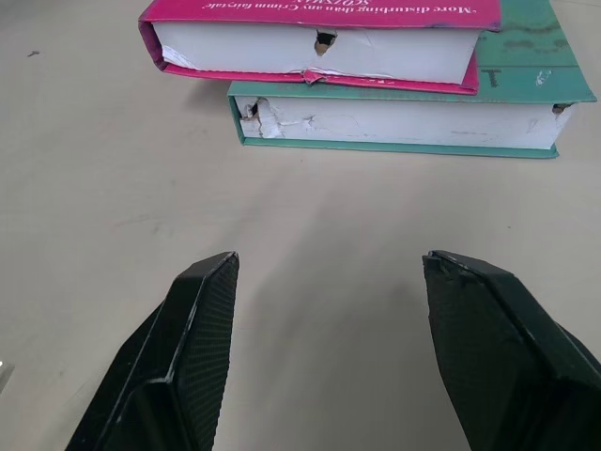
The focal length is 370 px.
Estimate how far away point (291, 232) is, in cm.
17.1
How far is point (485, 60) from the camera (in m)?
0.174
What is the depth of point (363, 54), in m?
0.158
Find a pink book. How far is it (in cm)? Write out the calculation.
Pixel: (392, 44)
Endpoints: (146, 46), (473, 46)
Size in the image = 473 - 146 = 327 px
True size ≈ 14.6 cm
Distance = focal length * true size / size in the image = 370 * 14.6 / 327 = 16.5 cm
